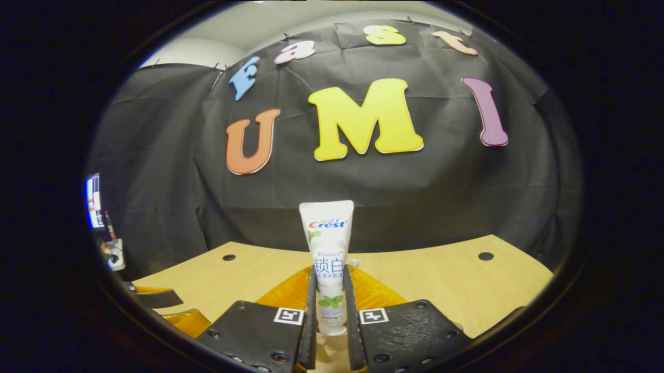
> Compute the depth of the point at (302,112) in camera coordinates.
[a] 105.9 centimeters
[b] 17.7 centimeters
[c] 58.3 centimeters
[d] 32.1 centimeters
[c] 58.3 centimeters
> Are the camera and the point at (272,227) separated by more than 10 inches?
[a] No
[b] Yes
[b] Yes
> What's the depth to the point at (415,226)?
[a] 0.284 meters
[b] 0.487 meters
[b] 0.487 meters
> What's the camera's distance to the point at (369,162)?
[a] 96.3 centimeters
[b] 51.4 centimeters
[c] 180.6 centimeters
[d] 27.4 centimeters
[b] 51.4 centimeters
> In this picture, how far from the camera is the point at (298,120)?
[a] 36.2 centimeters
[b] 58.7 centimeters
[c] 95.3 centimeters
[b] 58.7 centimeters
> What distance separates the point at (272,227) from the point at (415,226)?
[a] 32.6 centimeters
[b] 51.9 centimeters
[b] 51.9 centimeters
